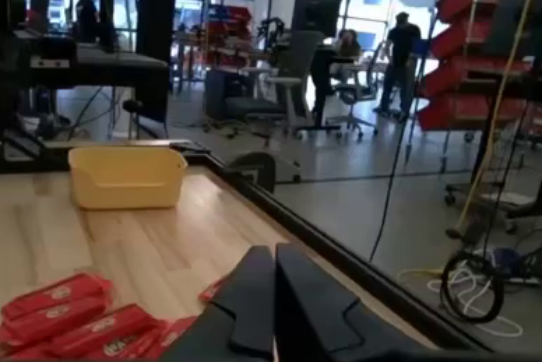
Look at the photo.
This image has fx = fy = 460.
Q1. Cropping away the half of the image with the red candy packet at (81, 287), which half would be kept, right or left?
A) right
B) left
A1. A)

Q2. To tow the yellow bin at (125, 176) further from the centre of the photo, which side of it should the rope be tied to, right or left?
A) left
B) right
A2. A)

